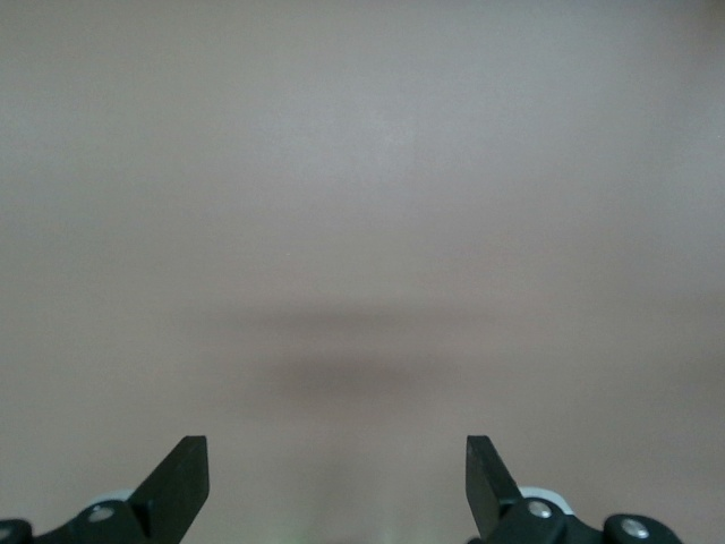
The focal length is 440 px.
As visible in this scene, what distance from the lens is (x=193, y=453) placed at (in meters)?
0.14

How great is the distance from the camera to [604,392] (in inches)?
25.34

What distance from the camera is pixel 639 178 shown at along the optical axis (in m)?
0.59

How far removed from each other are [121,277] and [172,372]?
0.15 metres

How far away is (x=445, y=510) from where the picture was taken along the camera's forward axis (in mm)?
676

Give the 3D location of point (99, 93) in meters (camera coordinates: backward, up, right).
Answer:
(-0.578, 0.244, -0.355)

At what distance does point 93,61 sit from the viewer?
572 millimetres

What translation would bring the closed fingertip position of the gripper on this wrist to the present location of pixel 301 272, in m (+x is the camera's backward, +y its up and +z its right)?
(-0.452, 0.068, -0.080)

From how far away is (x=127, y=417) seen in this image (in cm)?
65.2

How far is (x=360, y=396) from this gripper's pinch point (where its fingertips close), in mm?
494

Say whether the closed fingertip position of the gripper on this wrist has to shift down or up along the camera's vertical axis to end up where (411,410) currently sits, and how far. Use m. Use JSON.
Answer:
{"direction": "down", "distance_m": 0.136}

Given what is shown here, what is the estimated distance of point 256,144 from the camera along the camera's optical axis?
0.59m

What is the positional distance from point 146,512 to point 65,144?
0.64 metres

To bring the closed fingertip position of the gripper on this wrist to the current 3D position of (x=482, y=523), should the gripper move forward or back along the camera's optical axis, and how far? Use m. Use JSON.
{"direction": "back", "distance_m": 0.035}

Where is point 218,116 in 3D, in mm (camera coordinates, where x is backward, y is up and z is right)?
(-582, 214, -197)

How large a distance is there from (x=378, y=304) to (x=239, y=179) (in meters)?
0.26

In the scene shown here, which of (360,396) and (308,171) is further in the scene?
(360,396)

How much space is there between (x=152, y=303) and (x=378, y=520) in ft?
1.56

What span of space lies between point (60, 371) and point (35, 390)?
0.05 m

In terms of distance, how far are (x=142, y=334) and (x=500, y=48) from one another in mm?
631

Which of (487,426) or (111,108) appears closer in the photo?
(111,108)

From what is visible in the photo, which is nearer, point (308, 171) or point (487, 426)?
point (308, 171)

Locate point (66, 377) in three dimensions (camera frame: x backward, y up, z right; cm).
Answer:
(-64.2, -14.9, -44.3)

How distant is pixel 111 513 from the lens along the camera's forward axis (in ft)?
0.34

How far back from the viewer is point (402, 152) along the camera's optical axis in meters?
0.59
